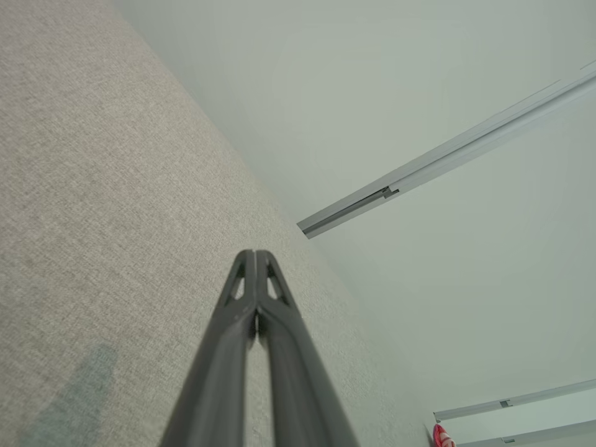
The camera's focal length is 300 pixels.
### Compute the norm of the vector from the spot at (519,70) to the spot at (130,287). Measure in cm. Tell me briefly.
Roughly 72.9cm in a straight line.

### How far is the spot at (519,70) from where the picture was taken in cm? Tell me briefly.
59.3cm from the camera.

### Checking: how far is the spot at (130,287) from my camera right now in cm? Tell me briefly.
Estimated at 16.0cm.

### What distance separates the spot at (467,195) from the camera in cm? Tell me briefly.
Looks like 74.7cm.

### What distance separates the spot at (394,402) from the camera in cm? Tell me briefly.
43.1cm, roughly.

